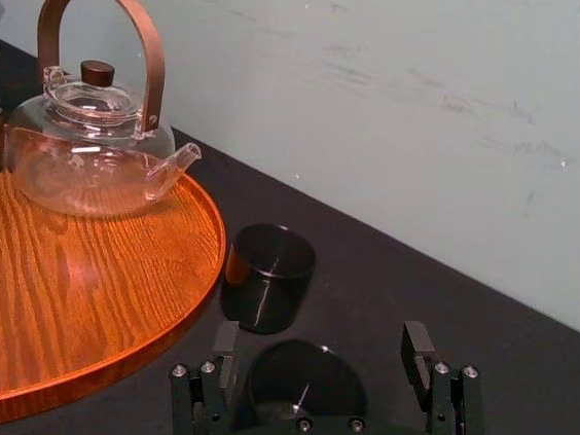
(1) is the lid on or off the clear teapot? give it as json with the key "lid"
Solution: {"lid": "on"}
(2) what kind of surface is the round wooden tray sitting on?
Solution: a dark, flat tabletop
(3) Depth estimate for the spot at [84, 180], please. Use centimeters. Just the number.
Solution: 34.3
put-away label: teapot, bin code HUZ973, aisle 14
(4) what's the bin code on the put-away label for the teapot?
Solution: the bin code is HUZ973.
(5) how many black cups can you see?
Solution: there are two black cups.
